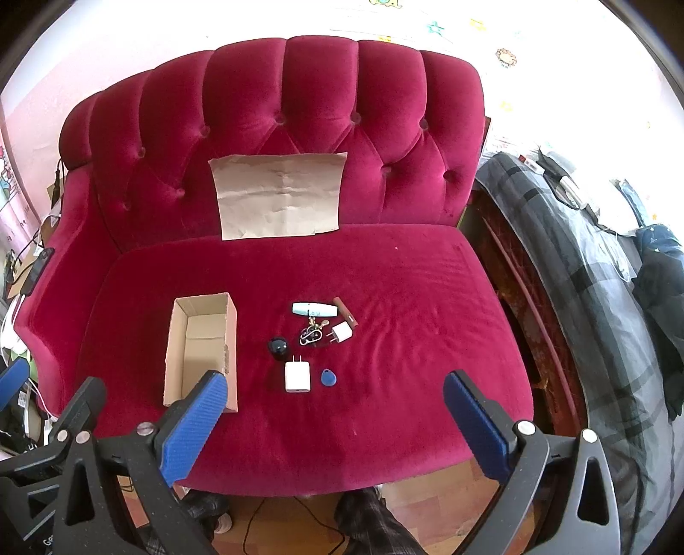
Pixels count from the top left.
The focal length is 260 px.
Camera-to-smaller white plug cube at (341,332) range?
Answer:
49 cm
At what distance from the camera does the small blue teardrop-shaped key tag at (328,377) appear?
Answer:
46 cm
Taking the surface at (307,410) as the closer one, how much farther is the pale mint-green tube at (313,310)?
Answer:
8 cm
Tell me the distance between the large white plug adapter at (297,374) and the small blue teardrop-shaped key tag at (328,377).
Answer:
6 cm
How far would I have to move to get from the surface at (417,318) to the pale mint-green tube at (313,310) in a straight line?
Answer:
22 cm
